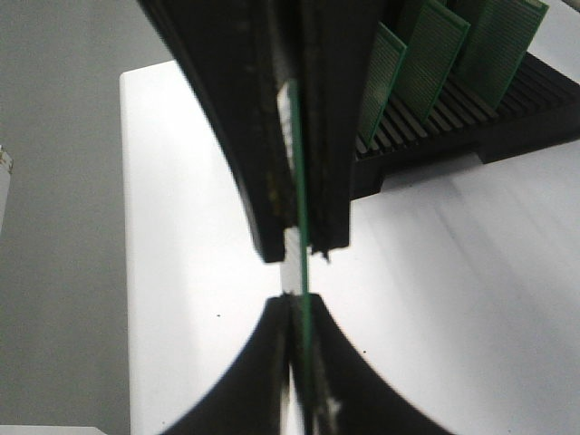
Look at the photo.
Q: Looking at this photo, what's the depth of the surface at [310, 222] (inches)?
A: Around 3.9 in.
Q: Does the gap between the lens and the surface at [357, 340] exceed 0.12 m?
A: Yes
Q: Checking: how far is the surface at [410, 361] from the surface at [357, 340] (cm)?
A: It comes to 3.2 cm.
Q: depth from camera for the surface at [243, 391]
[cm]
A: Somewhere near 7.3 cm.
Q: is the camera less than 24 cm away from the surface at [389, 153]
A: No
